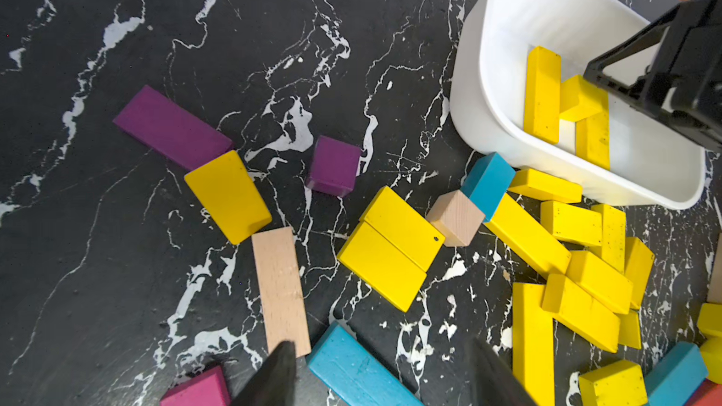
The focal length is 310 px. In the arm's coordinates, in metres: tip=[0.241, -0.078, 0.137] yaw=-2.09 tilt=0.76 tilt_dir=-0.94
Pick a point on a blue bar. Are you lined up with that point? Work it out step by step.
Blue bar: pixel (369, 388)
Going straight down, the gripper lands at: (317, 301)
Gap right in the image ≈ 0.033 m
Gap up in the image ≈ -0.049 m
Image right, in the arm's axes = (cos(yaw), sin(yaw)) = (cos(-2.09), sin(-2.09)) = (-0.496, -0.868)
Image up, in the arm's axes = (-sin(yaw), cos(yaw)) = (0.868, -0.496)
Move = gap right · image right + gap up · image up = 0.033 · (-0.496, -0.868) + (-0.049) · (0.868, -0.496) = (-0.059, -0.004) m
Goal = tip + move = (0.241, -0.078) + (-0.059, -0.004) = (0.182, -0.082) m
Distance to move = √((-0.059)² + (-0.004)²) = 0.059 m
Lined up (within 0.02 m)? 0.059 ≥ 0.02, so no
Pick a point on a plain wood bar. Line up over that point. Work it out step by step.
Plain wood bar: pixel (279, 291)
Going straight down, the gripper lands at: (317, 301)
Gap right in the image ≈ -0.026 m
Gap up in the image ≈ 0.008 m
Image right, in the arm's axes = (cos(yaw), sin(yaw)) = (cos(-2.09), sin(-2.09)) = (-0.496, -0.868)
Image up, in the arm's axes = (-sin(yaw), cos(yaw)) = (0.868, -0.496)
Move = gap right · image right + gap up · image up = -0.026 · (-0.496, -0.868) + 0.008 · (0.868, -0.496) = (0.020, 0.019) m
Goal = tip + move = (0.241, -0.078) + (0.020, 0.019) = (0.261, -0.059) m
Distance to move = √(0.020² + 0.019²) = 0.028 m
Lined up to begin with (within 0.02 m)? 0.028 ≥ 0.02, so no
